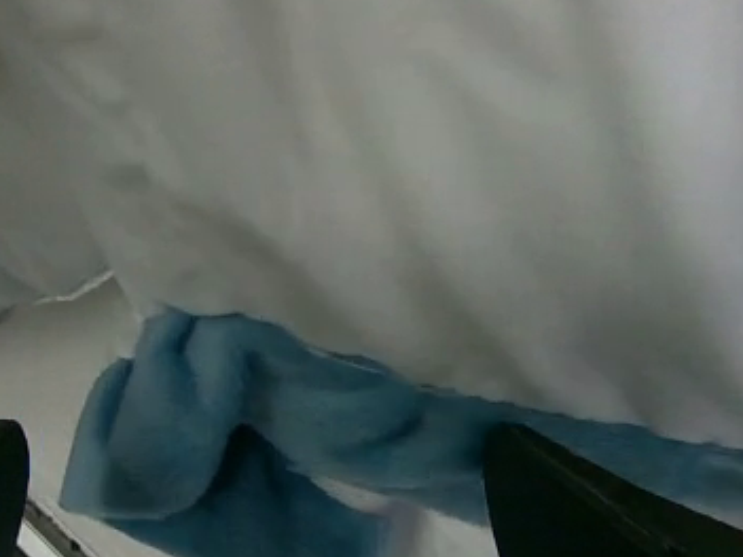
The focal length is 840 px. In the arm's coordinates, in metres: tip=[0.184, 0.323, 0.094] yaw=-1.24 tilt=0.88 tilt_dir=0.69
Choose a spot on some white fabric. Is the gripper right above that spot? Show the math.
White fabric: at (545, 113)
Where the gripper would land: (265, 417)
Error right in the picture ≈ 0.052 m
Error up in the picture ≈ 0.049 m
Picture right, in the arm's axes = (cos(yaw), sin(yaw)) = (cos(-1.24), sin(-1.24)) = (0.325, -0.946)
Picture up, in the arm's axes = (-sin(yaw), cos(yaw)) = (0.946, 0.325)
Move = error right × picture right + error up × picture up = 0.052 × (0.325, -0.946) + 0.049 × (0.946, 0.325) = (0.063, -0.033) m
Goal = tip + move = (0.184, 0.323) + (0.063, -0.033) = (0.247, 0.290) m
Length of the move = √(0.063² + (-0.033)²) = 0.071 m
Lined up (within 0.02 m)? 0.071 ≥ 0.02, so no
